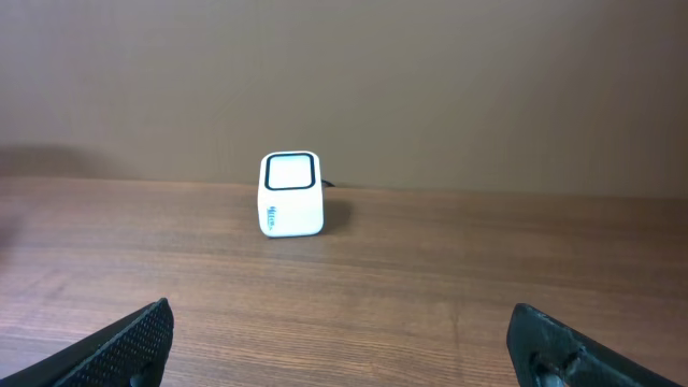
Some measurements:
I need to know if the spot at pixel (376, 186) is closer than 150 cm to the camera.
Yes
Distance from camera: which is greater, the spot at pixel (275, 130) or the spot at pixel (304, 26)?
The spot at pixel (275, 130)
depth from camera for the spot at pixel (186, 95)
61.5 cm
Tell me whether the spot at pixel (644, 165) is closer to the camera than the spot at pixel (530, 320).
No
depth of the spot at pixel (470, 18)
50.2 cm
